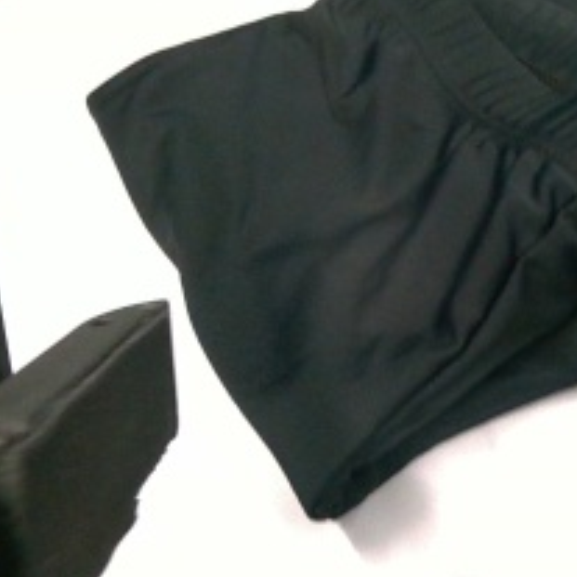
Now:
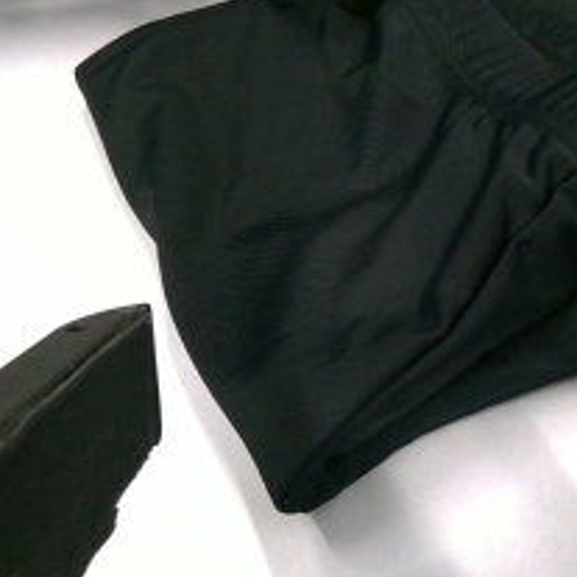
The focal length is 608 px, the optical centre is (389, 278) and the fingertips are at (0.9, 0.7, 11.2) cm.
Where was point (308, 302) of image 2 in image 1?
[328, 322]
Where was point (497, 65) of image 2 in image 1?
[496, 89]
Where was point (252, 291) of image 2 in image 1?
[273, 311]
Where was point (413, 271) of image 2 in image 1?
[427, 291]
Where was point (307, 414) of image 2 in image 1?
[334, 429]
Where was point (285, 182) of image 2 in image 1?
[298, 205]
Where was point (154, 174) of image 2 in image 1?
[171, 198]
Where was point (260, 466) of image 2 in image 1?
[291, 479]
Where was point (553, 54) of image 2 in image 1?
[548, 76]
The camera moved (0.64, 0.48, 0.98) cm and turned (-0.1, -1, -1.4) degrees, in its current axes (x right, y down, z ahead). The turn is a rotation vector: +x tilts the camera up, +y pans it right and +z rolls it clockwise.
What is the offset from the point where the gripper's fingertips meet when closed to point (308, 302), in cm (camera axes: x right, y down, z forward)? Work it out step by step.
In image 1: (328, 322)
Lens distortion: small
Corrected for the turn = (328, 322) rotated by (0.1, 1, 1.4) degrees = (338, 319)
Shift in x = 338 - 308 = 30 px
Pixels from centre = 338 - 389 = -51 px
Depth = (focal length * move right - pixels from centre * move ahead) / shift = (608 * 0.64 - (-51) * 0.98) / 30 = (389.12 - (-49.98)) / 30 = 439.1 / 30 = 14.6 cm
Right of the camera = (x - centre x) * depth / focal length = (308 - 389) * 14.6 / 608 = -1.9 cm
Down from the camera = (y - centre y) * depth / focal length = (302 - 278) * 14.6 / 608 = 0.6 cm
From the fingertips = (right, down, depth) - fingertips = (-1.9, 0.6, 14.6) - (0.9, 0.7, 11.2) = (-2.8, -0.1, 3.4) cm
Between the fingers? no
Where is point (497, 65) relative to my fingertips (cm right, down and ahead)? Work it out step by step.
In image 1: (496, 89)
Lens distortion: small
Corrected for the turn = (496, 89) rotated by (0.1, 1, 1.4) degrees = (512, 90)
Shift in y = 90 - 65 = 25 px
Pixels from centre = 90 - 278 = -188 px
Depth = (focal length * move down - pixels from centre * move ahead) / shift = (608 * 0.48 - (-188) * 0.98) / 25 = (291.84 - (-184.24)) / 25 = 476.08 / 25 = 19.0 cm
Right of the camera = (x - centre x) * depth / focal length = (497 - 389) * 19.0 / 608 = 3.4 cm
Down from the camera = (y - centre y) * depth / focal length = (65 - 278) * 19.0 / 608 = -6.7 cm
From the fingertips = (right, down, depth) - fingertips = (3.4, -6.7, 19.0) - (0.9, 0.7, 11.2) = (2.5, -7.4, 7.8) cm
Between the fingers? no
